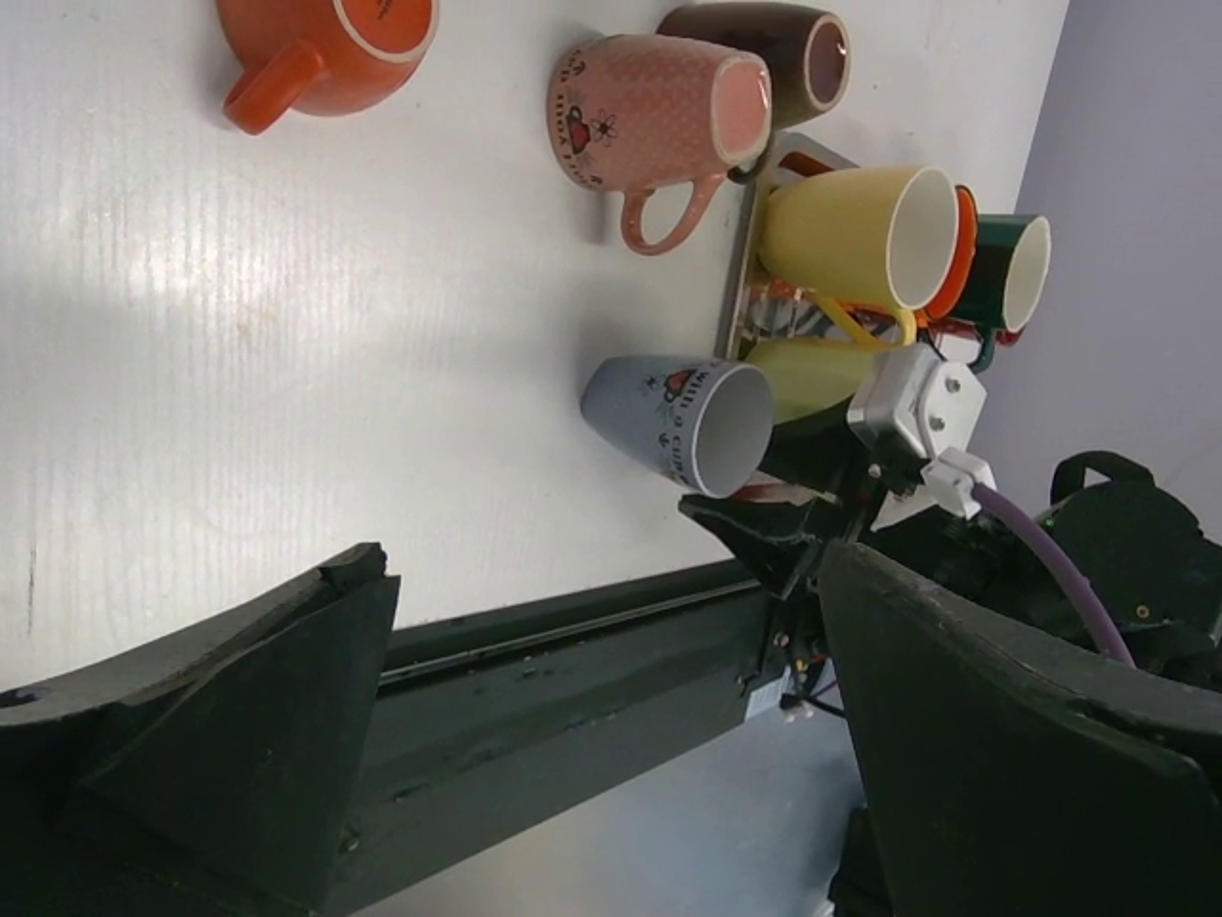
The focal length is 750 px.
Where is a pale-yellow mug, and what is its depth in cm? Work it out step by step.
Pixel: (850, 234)
Opposite edges: (760, 238), (955, 238)
Size in the image = 955 - 760 = 195 px
Actual size ≈ 11.8 cm
Depth = focal length · actual size / size in the image = 750 · 11.8 / 195 = 45.4 cm
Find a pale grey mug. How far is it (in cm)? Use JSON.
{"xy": [684, 415], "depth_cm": 35.6}
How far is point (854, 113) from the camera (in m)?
0.530
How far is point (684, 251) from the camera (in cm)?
44.0
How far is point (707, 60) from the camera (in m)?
0.304
